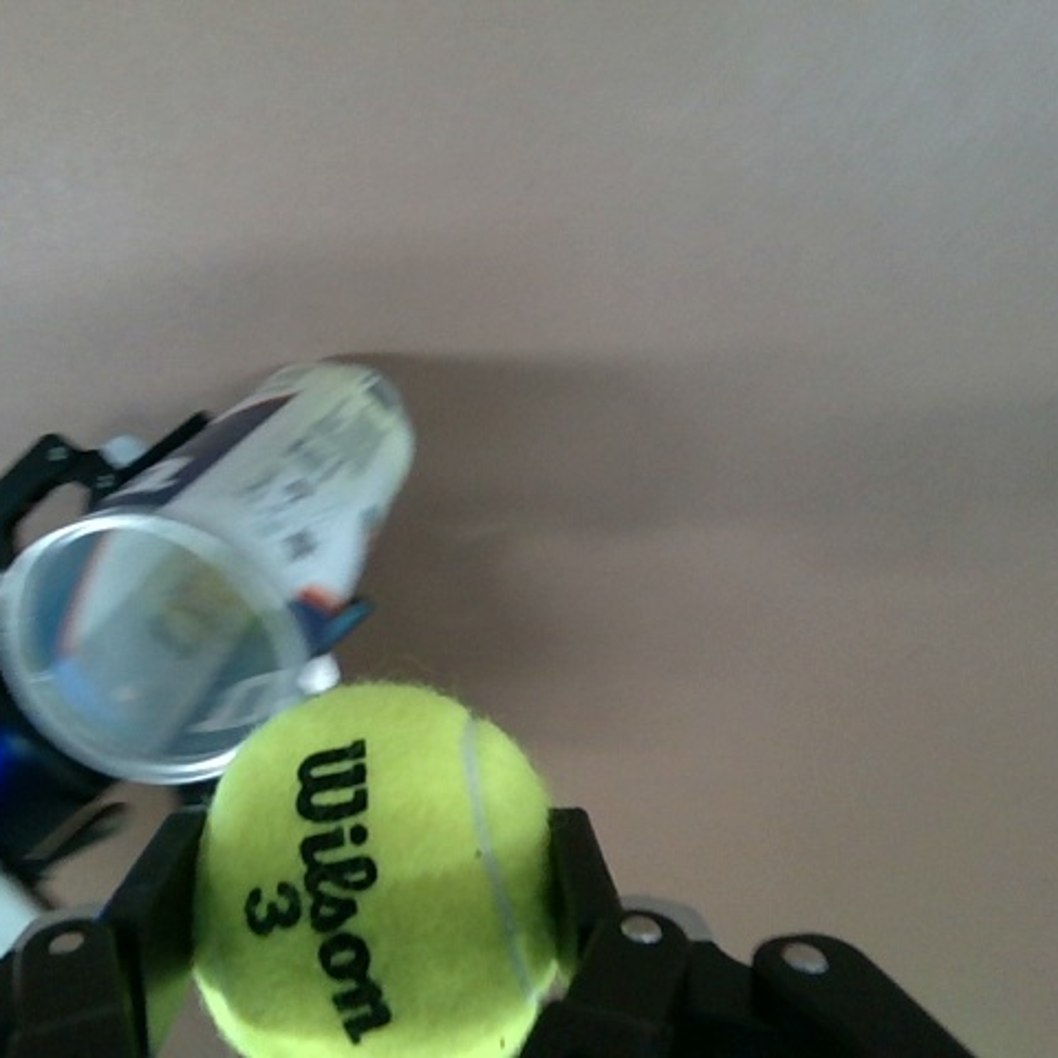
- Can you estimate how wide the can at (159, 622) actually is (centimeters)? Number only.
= 7.2
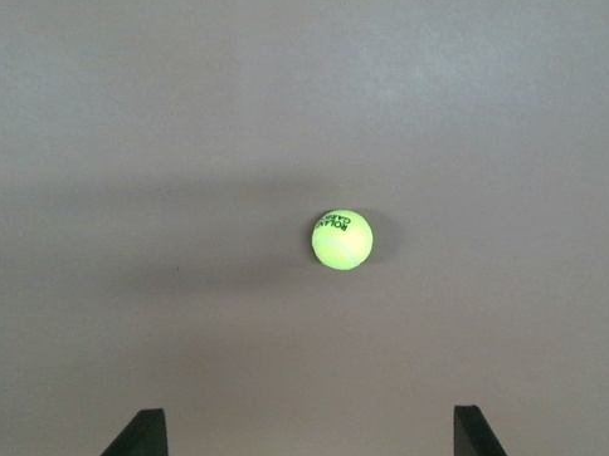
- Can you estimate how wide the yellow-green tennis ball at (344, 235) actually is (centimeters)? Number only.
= 6.7
